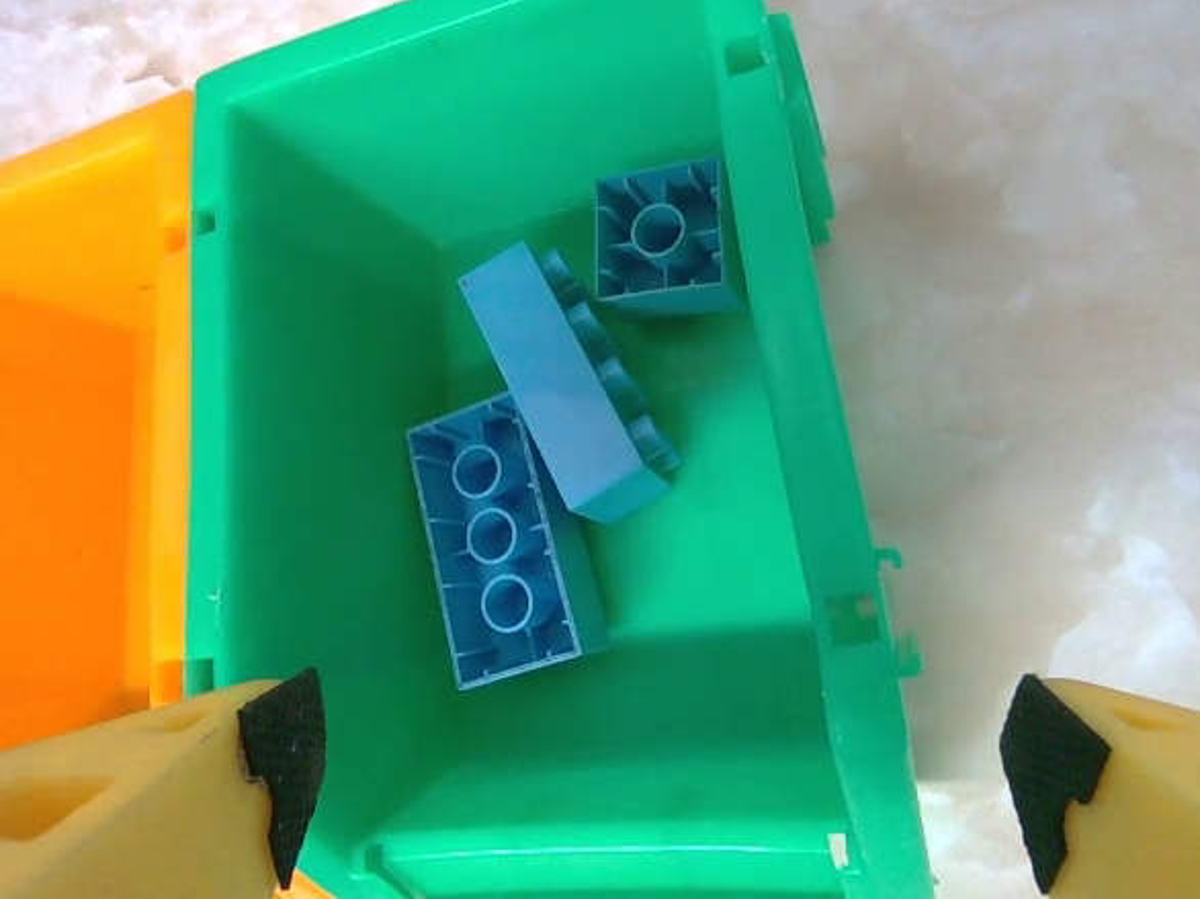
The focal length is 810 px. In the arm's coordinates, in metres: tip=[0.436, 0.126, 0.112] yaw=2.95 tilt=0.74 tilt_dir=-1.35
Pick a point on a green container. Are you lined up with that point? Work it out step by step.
Green container: pixel (721, 754)
Where the gripper would land, going straight down: (808, 657)
Gap right in the image ≈ -0.020 m
Gap up in the image ≈ -0.021 m
Image right, in the arm's axes = (cos(yaw), sin(yaw)) = (cos(2.95), sin(2.95)) = (-0.982, 0.190)
Image up, in the arm's axes = (-sin(yaw), cos(yaw)) = (-0.190, -0.982)
Move = gap right × image right + gap up × image up = -0.020 × (-0.982, 0.190) + (-0.021) × (-0.190, -0.982) = (0.024, 0.017) m
New position = tip + move = (0.436, 0.126) + (0.024, 0.017) = (0.460, 0.143) m
Distance to move = √(0.024² + 0.017²) = 0.029 m
Lined up (within 0.02 m)? 0.029 ≥ 0.02, so no
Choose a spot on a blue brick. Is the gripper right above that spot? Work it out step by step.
Blue brick: pixel (603, 447)
Where the gripper would land, going straight down: (808, 657)
Gap right in the image ≈ -0.036 m
Gap up in the image ≈ 0.046 m
Image right, in the arm's axes = (cos(yaw), sin(yaw)) = (cos(2.95), sin(2.95)) = (-0.982, 0.190)
Image up, in the arm's axes = (-sin(yaw), cos(yaw)) = (-0.190, -0.982)
Move = gap right × image right + gap up × image up = -0.036 × (-0.982, 0.190) + 0.046 × (-0.190, -0.982) = (0.027, -0.052) m
New position = tip + move = (0.436, 0.126) + (0.027, -0.052) = (0.463, 0.074) m
Distance to move = √(0.027² + (-0.052)²) = 0.059 m
Lined up (within 0.02 m)? 0.059 ≥ 0.02, so no
